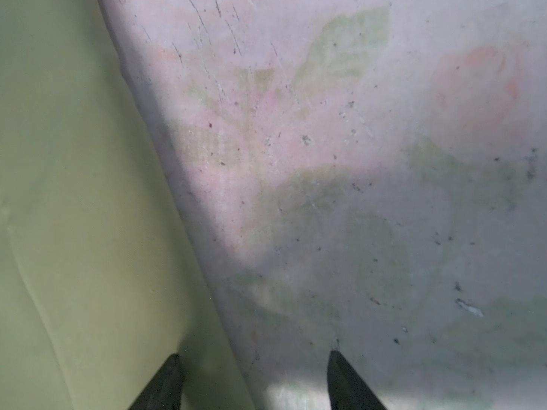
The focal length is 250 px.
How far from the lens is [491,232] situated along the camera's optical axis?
121 millimetres

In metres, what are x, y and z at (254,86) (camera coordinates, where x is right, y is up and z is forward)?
(-0.010, 0.054, 0.128)

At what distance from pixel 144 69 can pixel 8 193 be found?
0.279ft

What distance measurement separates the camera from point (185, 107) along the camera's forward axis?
128 millimetres

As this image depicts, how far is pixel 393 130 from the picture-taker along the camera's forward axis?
125mm

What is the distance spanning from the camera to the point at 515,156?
12.3cm

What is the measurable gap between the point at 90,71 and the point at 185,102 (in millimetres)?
49

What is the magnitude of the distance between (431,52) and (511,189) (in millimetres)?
67

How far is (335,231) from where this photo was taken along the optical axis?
0.122 m

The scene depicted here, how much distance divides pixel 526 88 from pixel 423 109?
0.139 feet

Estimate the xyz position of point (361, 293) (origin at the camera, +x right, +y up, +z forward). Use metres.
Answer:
(0.040, -0.038, 0.120)

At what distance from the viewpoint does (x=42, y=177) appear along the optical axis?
4.19 inches

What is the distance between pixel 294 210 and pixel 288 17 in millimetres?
89

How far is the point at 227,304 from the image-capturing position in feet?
0.395

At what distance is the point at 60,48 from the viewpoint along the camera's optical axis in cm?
12.1

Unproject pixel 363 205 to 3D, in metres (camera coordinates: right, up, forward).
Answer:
(0.041, -0.001, 0.123)

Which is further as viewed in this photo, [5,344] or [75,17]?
[75,17]

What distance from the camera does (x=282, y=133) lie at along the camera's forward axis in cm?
12.6

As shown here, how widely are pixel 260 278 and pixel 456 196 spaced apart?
9.4cm
